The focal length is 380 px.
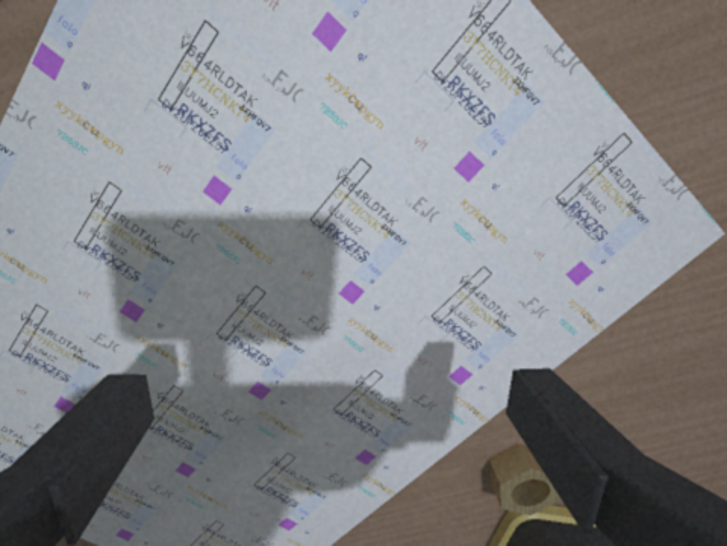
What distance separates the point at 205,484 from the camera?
0.583ft

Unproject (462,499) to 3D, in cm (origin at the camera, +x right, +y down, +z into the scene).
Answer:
(4.8, 11.1, 19.1)

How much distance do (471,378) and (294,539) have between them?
128 mm

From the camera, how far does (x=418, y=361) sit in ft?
0.518

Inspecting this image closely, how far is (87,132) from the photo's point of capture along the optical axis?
0.380 feet

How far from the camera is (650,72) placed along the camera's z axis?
0.122m

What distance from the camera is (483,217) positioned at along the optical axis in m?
0.136

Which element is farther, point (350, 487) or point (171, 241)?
point (350, 487)

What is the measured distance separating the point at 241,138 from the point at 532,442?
0.118 m

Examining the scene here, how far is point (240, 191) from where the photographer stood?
0.415 ft

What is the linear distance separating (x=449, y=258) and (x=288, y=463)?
119mm

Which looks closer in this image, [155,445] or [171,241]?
[171,241]

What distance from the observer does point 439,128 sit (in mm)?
124

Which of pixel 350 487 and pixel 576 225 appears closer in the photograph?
pixel 576 225

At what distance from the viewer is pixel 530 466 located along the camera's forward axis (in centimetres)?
16.8

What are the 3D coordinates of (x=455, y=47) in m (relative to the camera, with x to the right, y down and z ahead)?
(0.027, -0.066, 0.115)

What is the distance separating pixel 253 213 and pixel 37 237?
0.255ft
